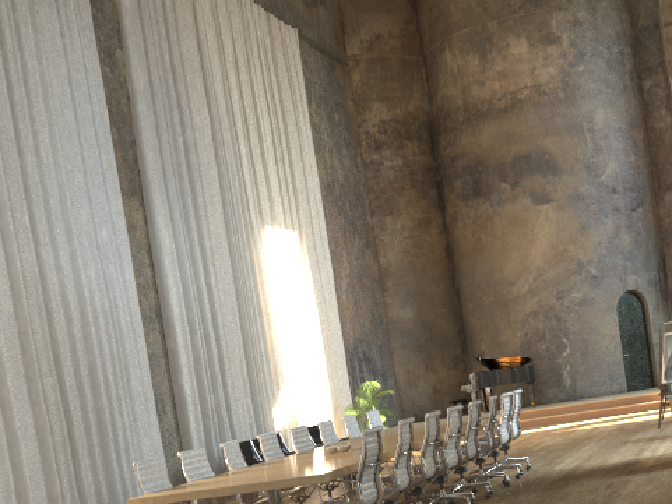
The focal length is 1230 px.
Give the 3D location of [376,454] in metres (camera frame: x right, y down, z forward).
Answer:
(0.31, 1.55, 9.40)

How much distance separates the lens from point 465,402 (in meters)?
27.3

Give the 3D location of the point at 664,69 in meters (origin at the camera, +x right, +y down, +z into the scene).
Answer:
(7.60, -4.17, 29.27)

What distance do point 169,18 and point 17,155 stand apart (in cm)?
570

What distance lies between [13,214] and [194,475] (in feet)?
18.0

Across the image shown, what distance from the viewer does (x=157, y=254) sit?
18.3 meters

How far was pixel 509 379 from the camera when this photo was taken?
1045 inches

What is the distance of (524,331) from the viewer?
28037mm

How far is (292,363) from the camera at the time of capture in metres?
22.4

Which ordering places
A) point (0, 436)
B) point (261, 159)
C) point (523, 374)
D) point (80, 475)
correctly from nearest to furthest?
point (0, 436) < point (80, 475) < point (261, 159) < point (523, 374)

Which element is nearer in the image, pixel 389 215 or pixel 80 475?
pixel 80 475

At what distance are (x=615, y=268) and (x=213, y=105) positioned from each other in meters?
11.1

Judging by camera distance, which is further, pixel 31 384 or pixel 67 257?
pixel 67 257

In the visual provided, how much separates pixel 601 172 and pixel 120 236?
1417 cm

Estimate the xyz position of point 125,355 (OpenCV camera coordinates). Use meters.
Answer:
(-2.82, 1.39, 16.60)

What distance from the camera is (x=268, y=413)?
68.7ft

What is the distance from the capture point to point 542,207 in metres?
28.0

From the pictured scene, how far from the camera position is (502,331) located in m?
28.4

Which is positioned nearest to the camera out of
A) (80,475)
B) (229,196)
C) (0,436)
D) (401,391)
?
(0,436)

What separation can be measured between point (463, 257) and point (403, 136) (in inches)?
127

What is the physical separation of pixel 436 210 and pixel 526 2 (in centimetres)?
516

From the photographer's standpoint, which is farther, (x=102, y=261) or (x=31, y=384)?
(x=102, y=261)

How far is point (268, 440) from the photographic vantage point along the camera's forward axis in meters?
12.3
